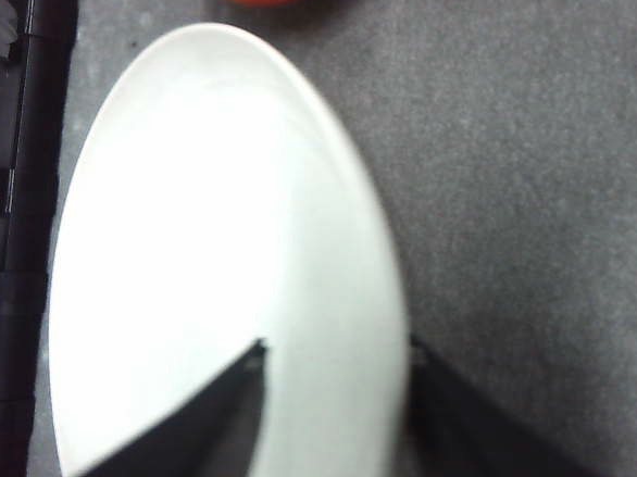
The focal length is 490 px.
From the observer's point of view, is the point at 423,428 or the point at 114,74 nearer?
the point at 423,428

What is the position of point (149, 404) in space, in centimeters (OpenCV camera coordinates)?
(-7.3, 7.2, 22.0)

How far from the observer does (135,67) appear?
0.192 metres

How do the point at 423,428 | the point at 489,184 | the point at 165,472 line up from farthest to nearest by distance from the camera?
the point at 489,184
the point at 423,428
the point at 165,472

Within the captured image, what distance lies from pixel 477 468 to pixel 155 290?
17.9 cm

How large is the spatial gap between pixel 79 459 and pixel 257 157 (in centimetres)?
15.6

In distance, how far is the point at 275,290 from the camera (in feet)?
0.597

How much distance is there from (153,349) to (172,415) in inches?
5.66

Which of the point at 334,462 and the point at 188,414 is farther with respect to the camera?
the point at 334,462

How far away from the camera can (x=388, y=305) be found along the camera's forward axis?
0.143 metres

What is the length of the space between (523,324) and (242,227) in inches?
4.26

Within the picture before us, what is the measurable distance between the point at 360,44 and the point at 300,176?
5.1cm

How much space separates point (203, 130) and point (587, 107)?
0.134 m

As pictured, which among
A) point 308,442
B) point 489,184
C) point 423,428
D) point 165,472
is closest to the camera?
point 165,472

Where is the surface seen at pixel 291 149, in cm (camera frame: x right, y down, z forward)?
(-0.9, -3.1, 17.0)

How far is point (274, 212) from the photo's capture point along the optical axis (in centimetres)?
18.1

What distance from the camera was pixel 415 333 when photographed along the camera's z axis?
15.5 centimetres

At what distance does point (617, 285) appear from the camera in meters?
0.125

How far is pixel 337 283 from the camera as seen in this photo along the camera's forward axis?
6.20 inches

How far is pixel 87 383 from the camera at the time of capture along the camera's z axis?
23.4 centimetres

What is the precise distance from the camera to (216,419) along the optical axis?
0.087m

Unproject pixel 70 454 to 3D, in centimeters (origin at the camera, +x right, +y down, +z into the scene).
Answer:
(-11.0, 9.6, 22.4)

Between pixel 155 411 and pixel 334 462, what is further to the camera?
pixel 155 411
